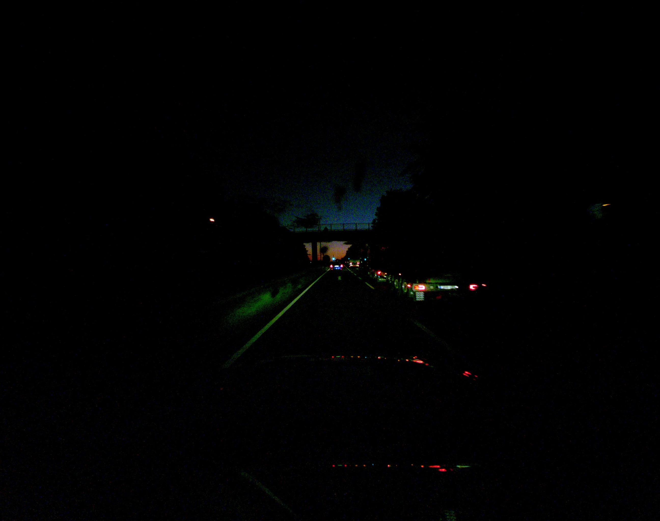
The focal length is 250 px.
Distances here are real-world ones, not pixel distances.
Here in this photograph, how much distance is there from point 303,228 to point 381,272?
2313cm

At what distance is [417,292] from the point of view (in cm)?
784

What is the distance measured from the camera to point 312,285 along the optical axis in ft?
49.0

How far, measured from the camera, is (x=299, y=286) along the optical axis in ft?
44.7

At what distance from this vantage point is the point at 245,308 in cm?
583

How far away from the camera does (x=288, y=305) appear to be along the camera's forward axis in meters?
8.17

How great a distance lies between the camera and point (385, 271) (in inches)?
497

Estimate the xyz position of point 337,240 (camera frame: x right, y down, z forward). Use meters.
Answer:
(0.52, -3.03, 39.67)

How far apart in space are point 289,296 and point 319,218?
46221 millimetres

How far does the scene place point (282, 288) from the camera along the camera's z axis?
8776mm

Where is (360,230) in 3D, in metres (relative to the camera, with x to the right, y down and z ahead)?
(3.65, -4.09, 35.35)

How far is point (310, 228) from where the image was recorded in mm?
35763

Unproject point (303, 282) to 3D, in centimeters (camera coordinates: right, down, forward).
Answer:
(-191, 143, 1500)

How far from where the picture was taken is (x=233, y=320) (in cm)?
504
